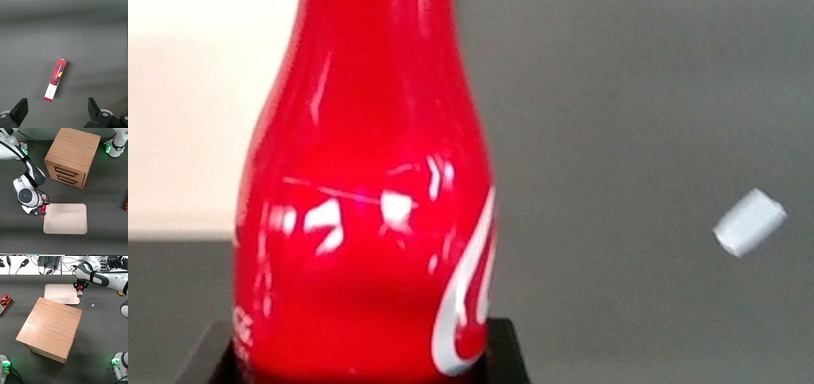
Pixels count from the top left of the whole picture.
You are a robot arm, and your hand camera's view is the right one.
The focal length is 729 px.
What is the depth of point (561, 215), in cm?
33.0
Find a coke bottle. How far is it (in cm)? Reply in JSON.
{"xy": [364, 221], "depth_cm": 11.6}
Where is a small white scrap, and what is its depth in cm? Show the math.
Pixel: (750, 221)
Opposite edges: (723, 249), (772, 200)
Size in the image = √((772 − 723)² + (249 − 200)²) = 69 px
Physical size ≈ 3.1 cm
Depth = focal length × physical size ÷ size in the image = 729 × 3.1 ÷ 69 = 32.8 cm
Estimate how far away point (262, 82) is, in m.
0.314
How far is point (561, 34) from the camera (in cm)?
31.0
